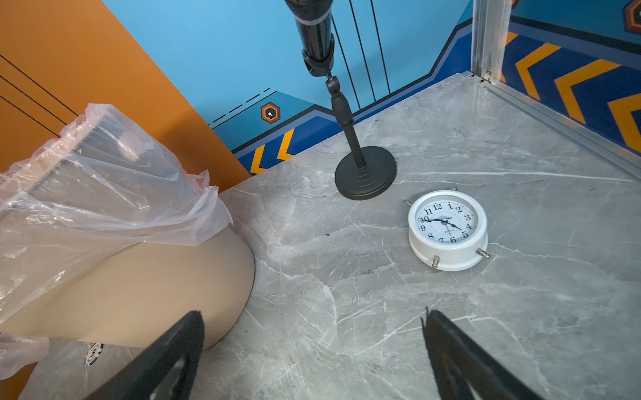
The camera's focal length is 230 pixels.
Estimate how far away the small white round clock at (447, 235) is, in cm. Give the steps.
True span ≈ 9.2 cm
Endpoints: (445, 190), (450, 270)
Span in pixels = √((450 - 445)² + (270 - 190)²) = 80 px
Depth = focal length · true span / span in pixels = 230 · 9.2 / 80 = 26.4 cm
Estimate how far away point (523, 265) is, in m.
0.25
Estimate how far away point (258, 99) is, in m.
0.48
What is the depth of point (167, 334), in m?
0.08
